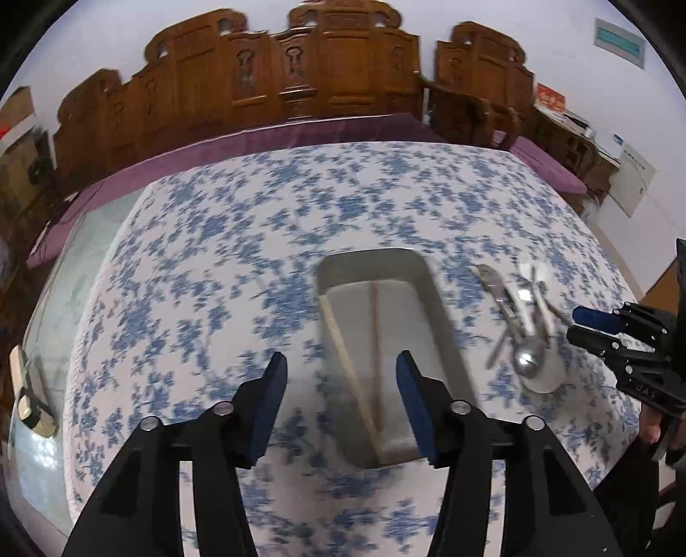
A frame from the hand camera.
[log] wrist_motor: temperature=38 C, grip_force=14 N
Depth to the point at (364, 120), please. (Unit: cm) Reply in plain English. Its depth is about 97.2cm.
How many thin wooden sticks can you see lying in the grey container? There are two thin wooden sticks in it.
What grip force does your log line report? The log line reports a grip force of 14 N.
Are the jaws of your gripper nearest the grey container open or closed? Open.
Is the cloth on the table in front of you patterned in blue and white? Yes, it is.
